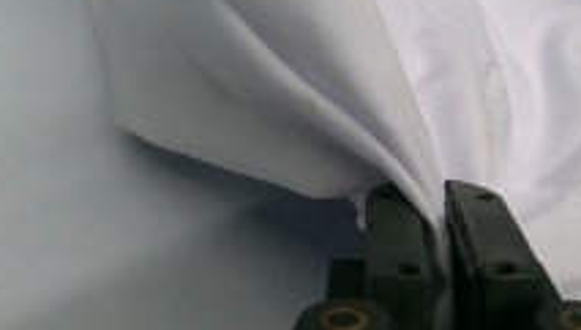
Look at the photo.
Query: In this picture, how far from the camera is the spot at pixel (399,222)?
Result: 4in
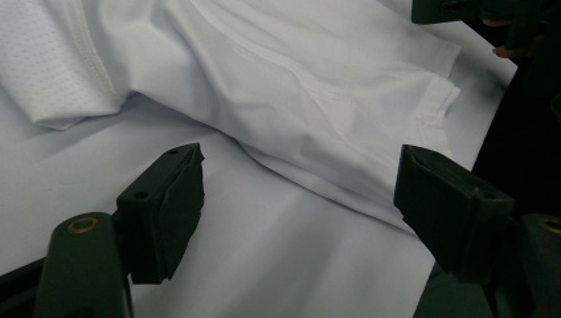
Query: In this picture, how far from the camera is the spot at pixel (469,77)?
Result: 10in
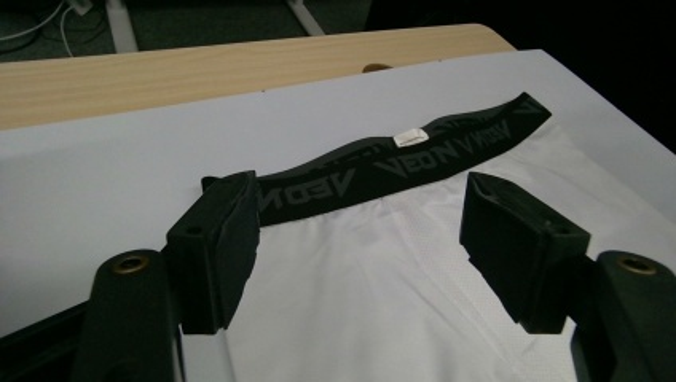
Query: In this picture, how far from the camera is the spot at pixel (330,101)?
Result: 12in
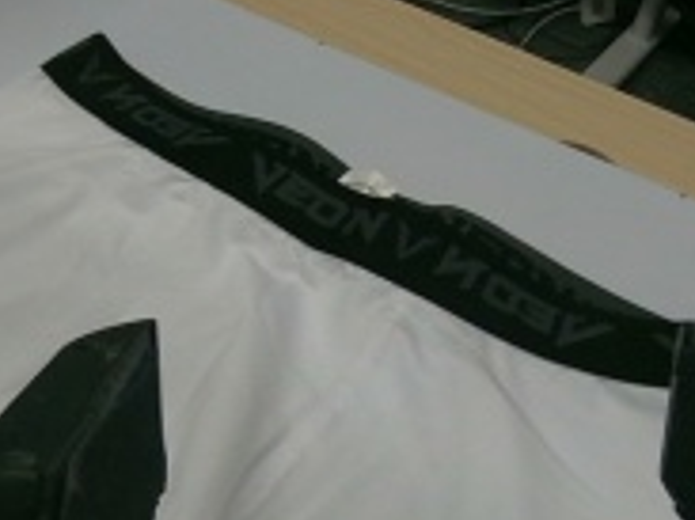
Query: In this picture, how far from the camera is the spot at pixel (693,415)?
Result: 4in
